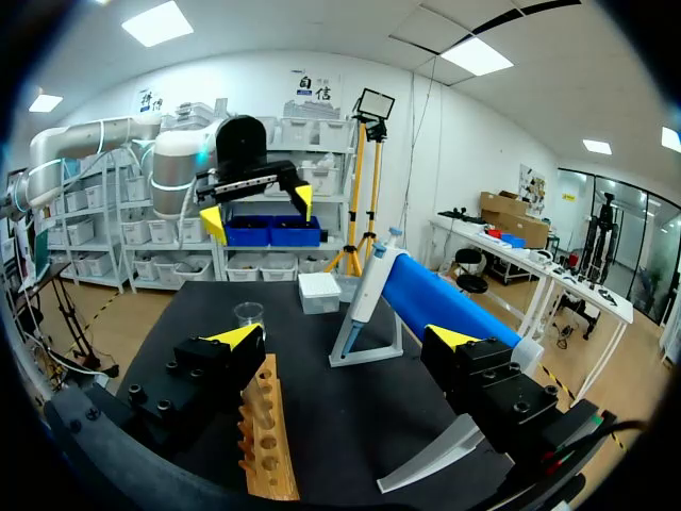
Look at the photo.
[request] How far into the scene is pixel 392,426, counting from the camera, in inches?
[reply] 11.1
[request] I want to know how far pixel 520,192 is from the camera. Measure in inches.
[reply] 120.0
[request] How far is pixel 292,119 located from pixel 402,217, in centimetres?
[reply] 170.9
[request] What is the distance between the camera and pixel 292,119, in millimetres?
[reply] 1568
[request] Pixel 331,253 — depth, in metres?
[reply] 2.337
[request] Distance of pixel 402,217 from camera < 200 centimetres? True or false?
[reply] false
